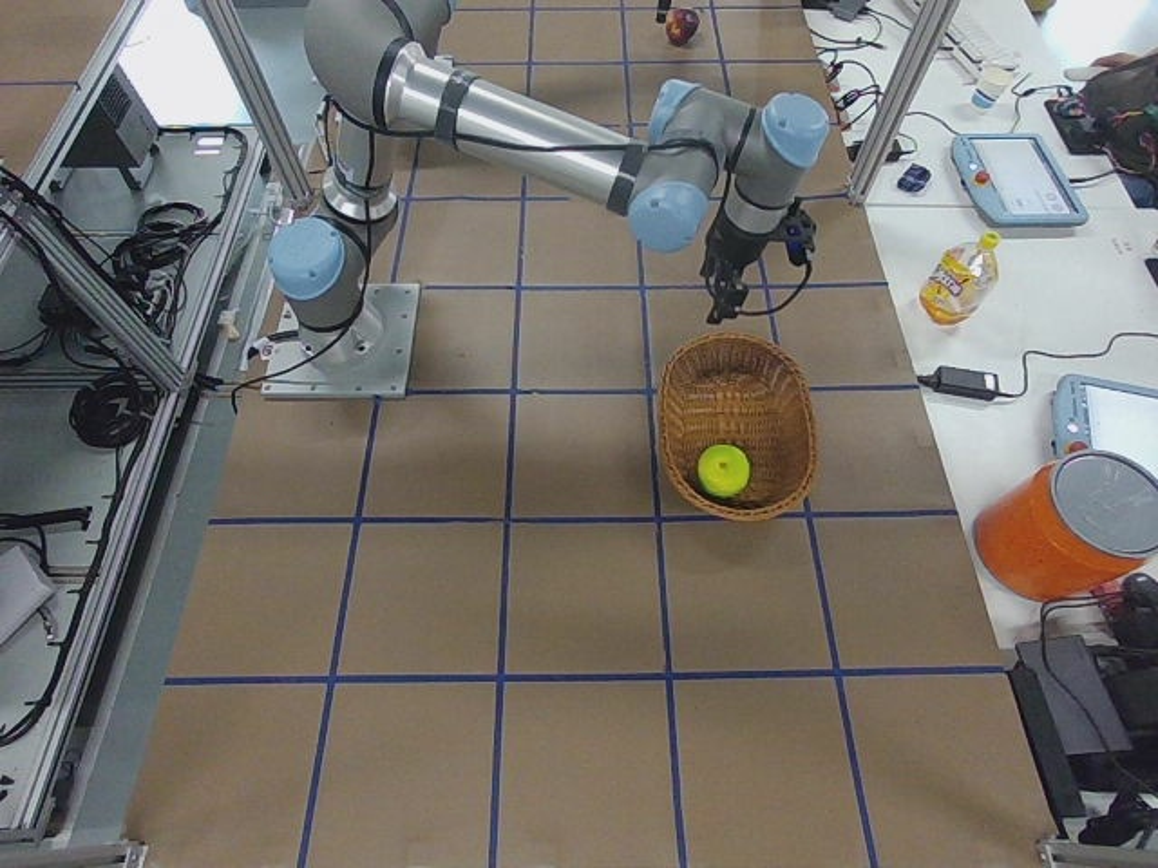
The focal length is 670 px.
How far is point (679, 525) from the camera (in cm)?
105.6
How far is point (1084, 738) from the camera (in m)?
0.90
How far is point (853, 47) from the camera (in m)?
1.81
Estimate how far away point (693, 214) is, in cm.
68.6
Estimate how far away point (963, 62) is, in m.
1.75
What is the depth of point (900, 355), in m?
1.21
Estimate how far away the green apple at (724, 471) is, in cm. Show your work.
True size ≈ 7.7 cm
Opposite edges: (699, 471), (749, 471)
Size in the image = 749 − 699 = 50 px
Distance from the camera = focal length × true size / size in the image = 670 × 7.7 / 50 = 103.2 cm
